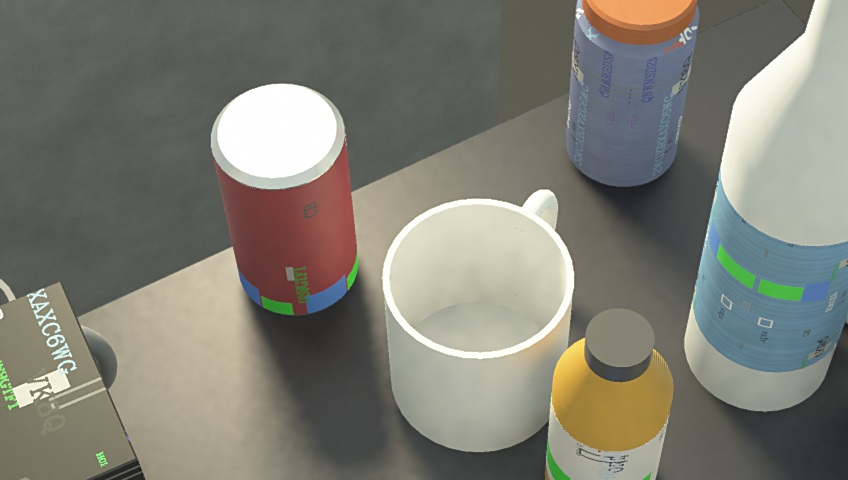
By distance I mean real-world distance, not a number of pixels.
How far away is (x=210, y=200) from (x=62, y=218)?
14.3 cm

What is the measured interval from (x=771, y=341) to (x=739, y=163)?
0.12 meters

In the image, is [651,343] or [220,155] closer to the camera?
[651,343]

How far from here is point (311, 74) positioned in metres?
1.38

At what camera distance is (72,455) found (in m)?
0.65

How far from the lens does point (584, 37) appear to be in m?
0.82

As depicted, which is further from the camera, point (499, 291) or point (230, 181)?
point (499, 291)

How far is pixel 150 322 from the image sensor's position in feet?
2.83

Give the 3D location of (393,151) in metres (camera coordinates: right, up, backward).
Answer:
(-0.029, 0.085, -1.522)

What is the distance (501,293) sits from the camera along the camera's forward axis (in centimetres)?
84.9

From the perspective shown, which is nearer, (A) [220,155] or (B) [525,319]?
(A) [220,155]

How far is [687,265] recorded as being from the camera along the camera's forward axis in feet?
2.87

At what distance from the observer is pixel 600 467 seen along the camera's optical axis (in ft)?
2.42

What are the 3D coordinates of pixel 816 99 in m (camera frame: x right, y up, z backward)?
(0.160, 0.057, -0.649)

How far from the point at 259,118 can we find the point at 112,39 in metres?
0.48

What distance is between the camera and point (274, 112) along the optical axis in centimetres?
78.6

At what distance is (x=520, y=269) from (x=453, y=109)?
0.71 meters

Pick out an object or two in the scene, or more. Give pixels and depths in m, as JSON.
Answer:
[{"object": "mug", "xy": [478, 306], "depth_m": 0.858}, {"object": "can", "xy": [287, 197], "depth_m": 0.771}]
